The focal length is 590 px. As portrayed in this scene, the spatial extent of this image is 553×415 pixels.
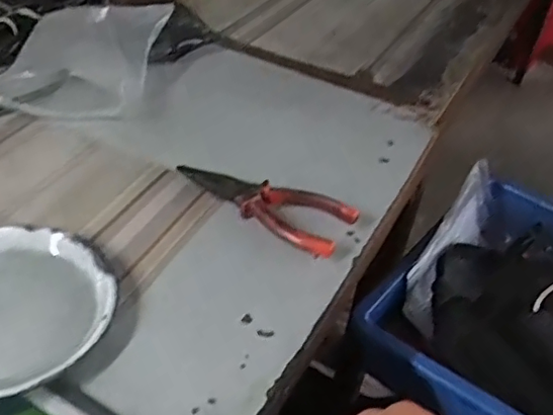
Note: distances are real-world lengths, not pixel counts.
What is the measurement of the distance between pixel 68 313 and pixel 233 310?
0.104 meters

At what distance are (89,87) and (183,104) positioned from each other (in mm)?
115

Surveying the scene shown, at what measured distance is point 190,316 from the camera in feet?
1.268

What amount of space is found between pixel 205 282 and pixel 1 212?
164mm

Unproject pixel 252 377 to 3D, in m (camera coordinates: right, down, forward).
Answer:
(-0.014, 0.100, 0.352)

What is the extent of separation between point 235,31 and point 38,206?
0.377 m

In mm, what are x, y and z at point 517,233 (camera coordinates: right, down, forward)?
(281, 30, 691)

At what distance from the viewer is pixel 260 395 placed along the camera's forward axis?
1.125 feet

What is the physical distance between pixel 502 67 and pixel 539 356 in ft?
7.620

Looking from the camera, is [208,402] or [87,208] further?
[87,208]

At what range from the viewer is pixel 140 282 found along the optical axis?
0.403 metres

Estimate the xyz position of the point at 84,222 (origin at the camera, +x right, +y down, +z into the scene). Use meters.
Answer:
(-0.140, 0.011, 0.433)

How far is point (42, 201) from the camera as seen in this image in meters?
0.448

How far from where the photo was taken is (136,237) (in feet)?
1.420

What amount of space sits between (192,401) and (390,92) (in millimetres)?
424

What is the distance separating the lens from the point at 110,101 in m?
0.541

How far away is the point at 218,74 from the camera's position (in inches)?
24.54

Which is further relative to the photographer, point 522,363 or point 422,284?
point 422,284

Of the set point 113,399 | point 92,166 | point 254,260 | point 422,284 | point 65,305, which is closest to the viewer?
point 113,399

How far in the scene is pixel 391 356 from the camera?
498 millimetres

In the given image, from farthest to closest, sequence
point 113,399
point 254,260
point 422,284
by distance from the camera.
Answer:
point 422,284 > point 254,260 > point 113,399

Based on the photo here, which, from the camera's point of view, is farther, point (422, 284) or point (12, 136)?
point (422, 284)

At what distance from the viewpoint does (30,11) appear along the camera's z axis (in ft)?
2.170
